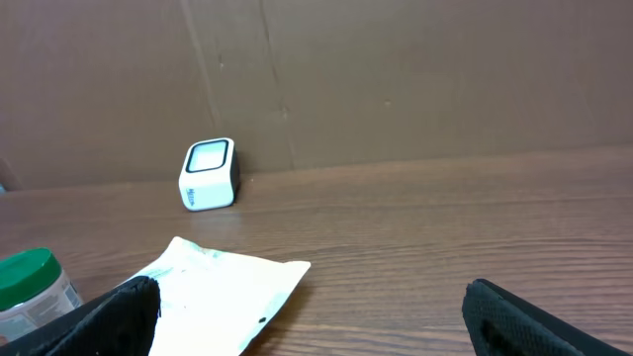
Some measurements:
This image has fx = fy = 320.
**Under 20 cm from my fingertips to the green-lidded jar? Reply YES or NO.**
NO.

